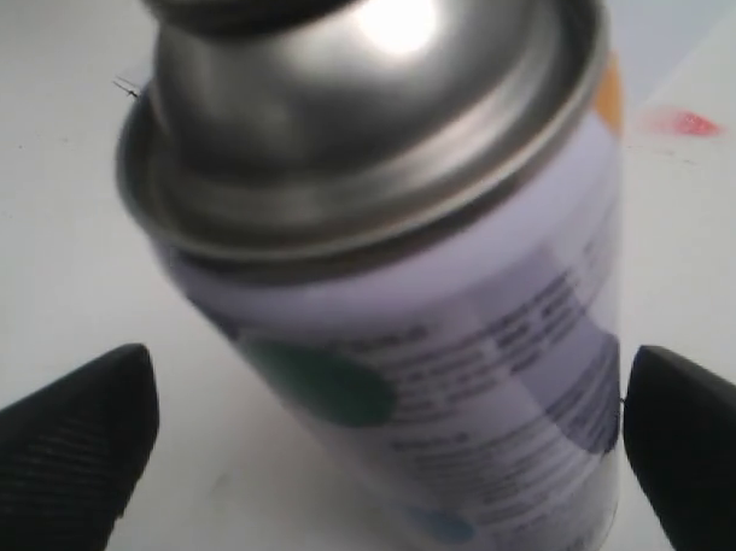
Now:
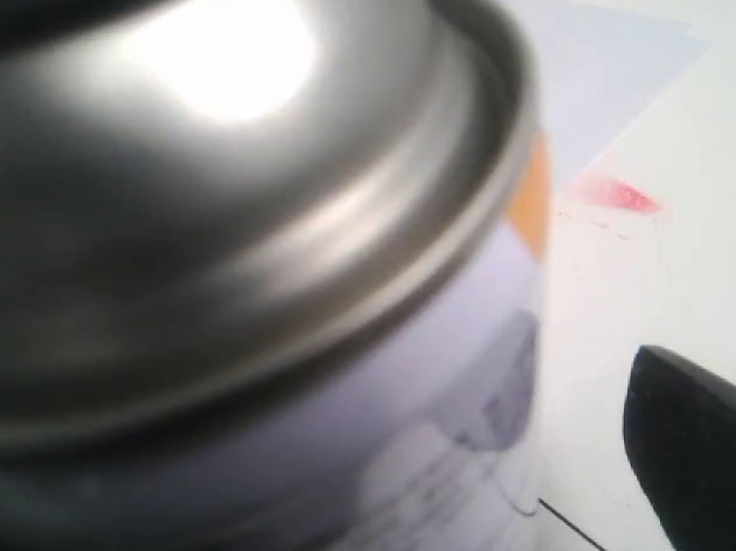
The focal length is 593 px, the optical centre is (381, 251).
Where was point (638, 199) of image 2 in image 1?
[702, 125]
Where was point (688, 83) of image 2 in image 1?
out of view
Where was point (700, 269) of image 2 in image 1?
out of view
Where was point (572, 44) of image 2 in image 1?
out of view
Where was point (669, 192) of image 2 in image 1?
[732, 116]
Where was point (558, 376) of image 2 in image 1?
[632, 287]
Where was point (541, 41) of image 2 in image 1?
out of view
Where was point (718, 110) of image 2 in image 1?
out of view
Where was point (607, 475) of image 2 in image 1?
hidden
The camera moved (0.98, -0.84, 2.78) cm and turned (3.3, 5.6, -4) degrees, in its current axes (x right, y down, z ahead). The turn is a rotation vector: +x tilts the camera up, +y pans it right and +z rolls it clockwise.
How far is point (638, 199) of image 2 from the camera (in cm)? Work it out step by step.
In image 1: (702, 125)
Lens distortion: small
Corrected for the turn = (702, 125) rotated by (-3.3, -5.6, 4) degrees = (634, 185)
Disparity in y = 185 - 199 = -14 px
Pixels from centre = 185 - 251 = -66 px
Depth = (focal length * move down - pixels from centre * move ahead) / disparity = (593 * (-0.84) - (-66) * 2.78) / (-14) = (-498.12 - (-183.48)) / (-14) = -314.64 / (-14) = 22.5 cm
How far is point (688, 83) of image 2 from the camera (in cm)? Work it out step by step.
In image 1: out of view, so can't triangulate
Depth by eye ≈ 26.4 cm
